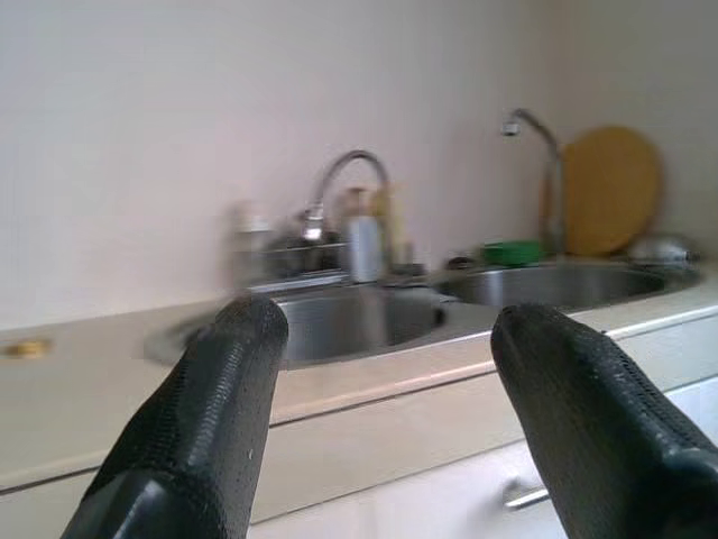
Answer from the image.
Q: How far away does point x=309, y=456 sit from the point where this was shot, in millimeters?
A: approx. 346 mm
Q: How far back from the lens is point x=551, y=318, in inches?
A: approx. 3.5 in
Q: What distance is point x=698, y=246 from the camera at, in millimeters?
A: approx. 879 mm
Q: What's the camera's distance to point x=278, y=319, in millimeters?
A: approx. 99 mm
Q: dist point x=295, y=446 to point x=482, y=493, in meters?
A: approx. 0.199 m
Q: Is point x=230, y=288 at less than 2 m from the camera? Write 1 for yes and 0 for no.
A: 1
